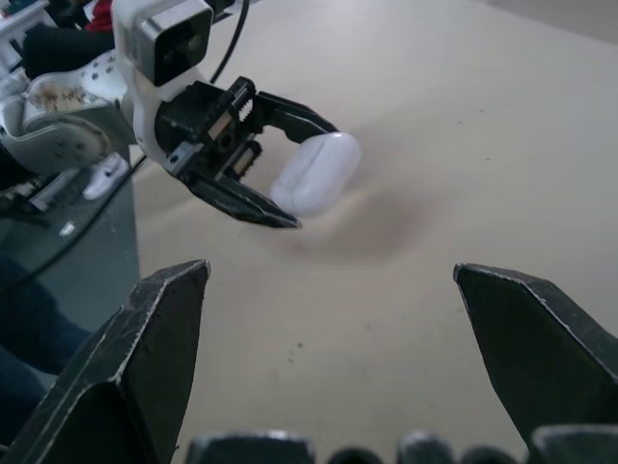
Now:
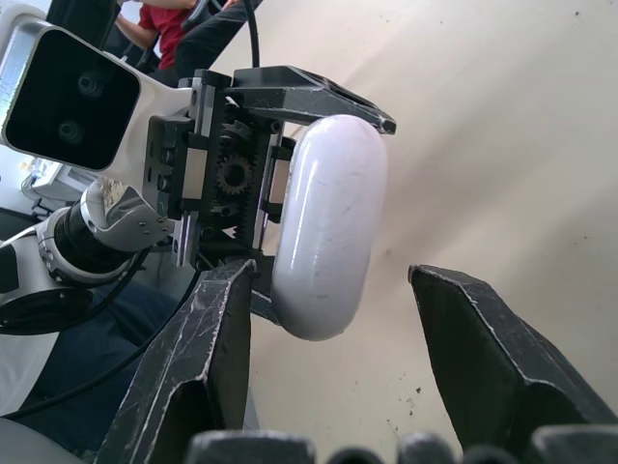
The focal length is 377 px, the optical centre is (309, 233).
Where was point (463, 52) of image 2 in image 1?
[391, 119]
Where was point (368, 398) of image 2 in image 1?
[269, 346]
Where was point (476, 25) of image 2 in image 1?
[404, 104]
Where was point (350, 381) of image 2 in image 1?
[255, 333]
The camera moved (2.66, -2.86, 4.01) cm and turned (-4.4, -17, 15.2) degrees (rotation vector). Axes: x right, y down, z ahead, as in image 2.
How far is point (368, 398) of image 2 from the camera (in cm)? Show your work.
In image 1: (269, 346)
Lens distortion: small
Without the rotation = (269, 346) rotated by (4.4, 17, -15.2) degrees = (408, 309)
Disparity in y = 309 - 398 = -89 px
Pixels from centre = 309 - 233 = 76 px
Depth = (focal length · move down - pixels from centre · move ahead) / disparity = (377 · (-2.86) - 76 · 4.01) / (-89) = (-1078.22 - 304.76) / (-89) = -1382.98 / (-89) = 15.5 cm
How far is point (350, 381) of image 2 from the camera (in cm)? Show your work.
In image 1: (255, 333)
Lens distortion: small
Without the rotation = (255, 333) rotated by (4.4, 17, -15.2) degrees = (391, 299)
Disparity in y = 299 - 381 = -82 px
Pixels from centre = 299 - 233 = 66 px
Depth = (focal length · move down - pixels from centre · move ahead) / disparity = (377 · (-2.86) - 66 · 4.01) / (-82) = (-1078.22 - 264.66) / (-82) = -1342.88 / (-82) = 16.4 cm
